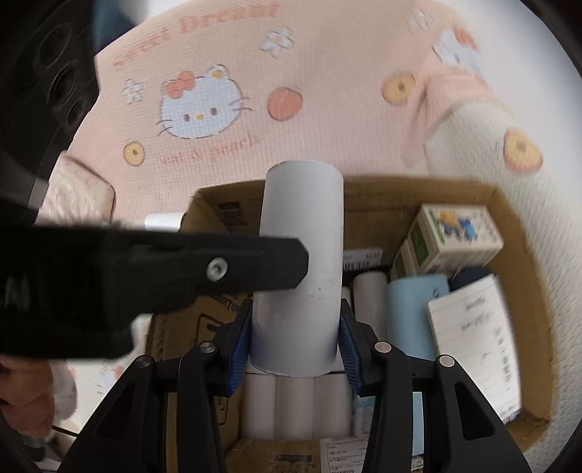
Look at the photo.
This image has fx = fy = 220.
distance from camera to point column 472, row 257?
Point column 472, row 257 sits about 139 mm away.

How far are point column 197, row 185 and the stacked rolls at pixel column 295, row 408 from each other?
413 mm

quick q: the stacked rolls at pixel column 295, row 408 under 100 mm from the cam? Yes or no?
no

What's nearer the camera in this picture, point column 482, row 282 or point column 136, row 144?
Pretty sure it's point column 482, row 282.

Depth estimate for point column 283, row 68, please.
278 mm or so.

